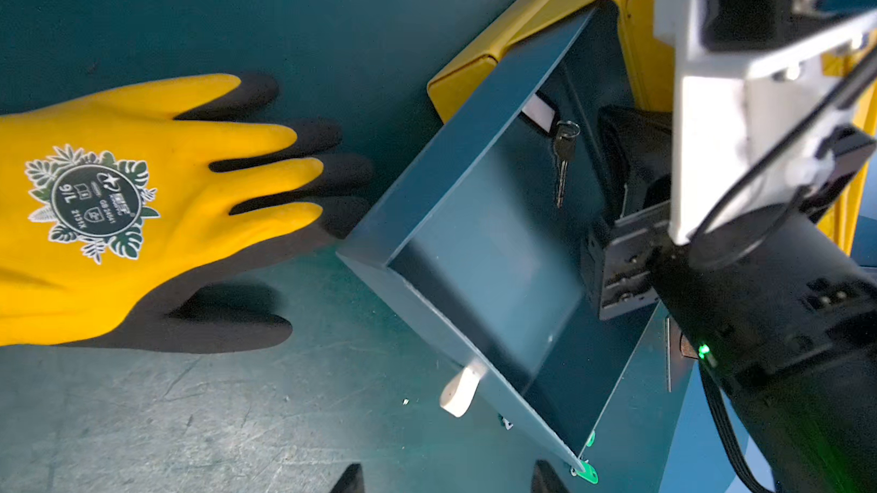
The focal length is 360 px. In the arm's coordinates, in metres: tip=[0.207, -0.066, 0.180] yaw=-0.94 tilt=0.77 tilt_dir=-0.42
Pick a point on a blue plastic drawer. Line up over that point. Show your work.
Blue plastic drawer: at (469, 152)
Going straight down, the gripper lands at: (284, 329)
Offset right in the image ≈ 0.045 m
Offset up in the image ≈ 0.082 m
Image right, in the arm's axes = (cos(yaw), sin(yaw)) = (cos(-0.94), sin(-0.94)) = (0.590, -0.808)
Image up, in the arm's axes = (-sin(yaw), cos(yaw)) = (0.808, 0.590)
Move = offset right × image right + offset up × image up = 0.045 × (0.590, -0.808) + 0.082 × (0.808, 0.590) = (0.093, 0.012) m
New position = tip + move = (0.207, -0.066) + (0.093, 0.012) = (0.300, -0.054) m
Length of the move = √(0.093² + 0.012²) = 0.094 m
Lined up before the move (within 0.02 m)? 0.094 ≥ 0.02, so no
